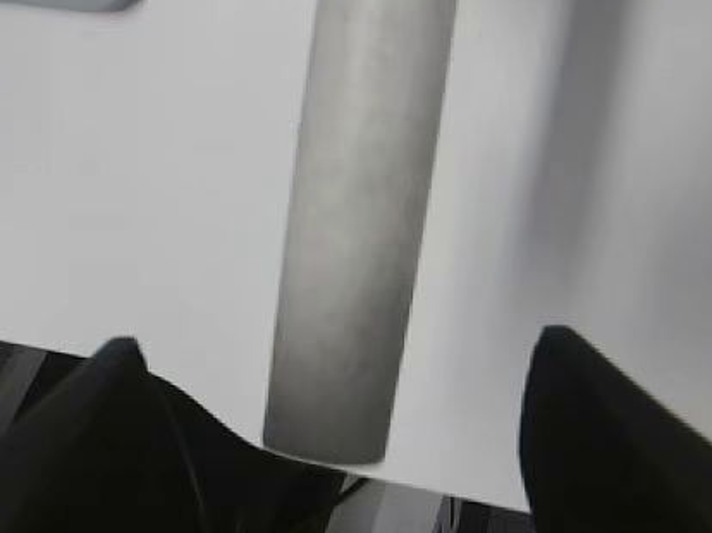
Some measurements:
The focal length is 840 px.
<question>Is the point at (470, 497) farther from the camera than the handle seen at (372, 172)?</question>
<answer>Yes.</answer>
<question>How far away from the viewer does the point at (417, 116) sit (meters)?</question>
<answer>Somewhere near 0.109 m.</answer>
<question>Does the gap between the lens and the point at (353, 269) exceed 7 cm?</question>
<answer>Yes.</answer>
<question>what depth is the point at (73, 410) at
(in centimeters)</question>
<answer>About 9.6 cm.</answer>
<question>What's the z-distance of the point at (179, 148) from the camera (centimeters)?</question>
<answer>27.2 cm.</answer>
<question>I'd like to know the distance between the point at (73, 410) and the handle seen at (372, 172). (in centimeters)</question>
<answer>Roughly 4.6 cm.</answer>
